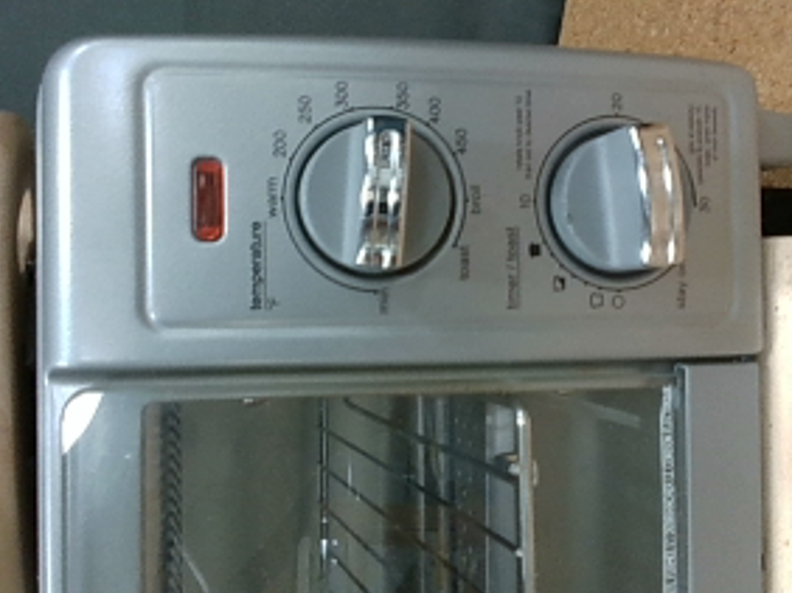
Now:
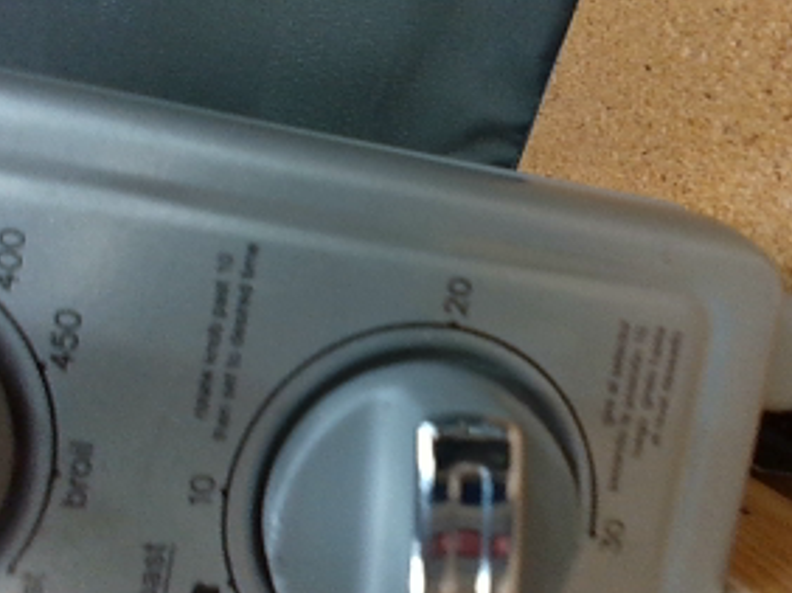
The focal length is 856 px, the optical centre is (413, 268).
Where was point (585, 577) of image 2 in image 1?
[696, 227]
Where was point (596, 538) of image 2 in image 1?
[697, 206]
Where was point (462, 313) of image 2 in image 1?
[619, 109]
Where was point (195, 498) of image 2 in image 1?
[522, 205]
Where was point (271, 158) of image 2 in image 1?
[527, 53]
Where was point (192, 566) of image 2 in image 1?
[527, 235]
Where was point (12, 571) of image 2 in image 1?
[455, 246]
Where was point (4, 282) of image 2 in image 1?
[434, 120]
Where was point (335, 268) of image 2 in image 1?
[562, 96]
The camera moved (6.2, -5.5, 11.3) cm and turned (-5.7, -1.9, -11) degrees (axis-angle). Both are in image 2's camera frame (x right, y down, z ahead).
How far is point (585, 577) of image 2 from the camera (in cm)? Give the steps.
Match in image 1: (696, 227)
Lens distortion: small
Corrected for the turn = (696, 227) rotated by (5.7, 1.9, 11) degrees = (741, 199)
Parallax in y = 199 - 577 = -378 px
Pixels from centre = 199 - 268 = -69 px
Depth = (focal length * move down - pixels from centre * move ahead) / parallax = (856 * (-5.5) - (-69) * 11.3) / (-378) = (-4708 - (-779.7)) / (-378) = -3928.3 / (-378) = 10.4 cm
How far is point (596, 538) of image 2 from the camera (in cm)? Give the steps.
Match in image 1: (697, 206)
Lens distortion: small
Corrected for the turn = (697, 206) rotated by (5.7, 1.9, 11) degrees = (747, 178)
Parallax in y = 178 - 538 = -360 px
Pixels from centre = 178 - 268 = -90 px
Depth = (focal length * move down - pixels from centre * move ahead) / parallax = (856 * (-5.5) - (-90) * 11.3) / (-360) = (-4708 - (-1017)) / (-360) = -3691 / (-360) = 10.3 cm
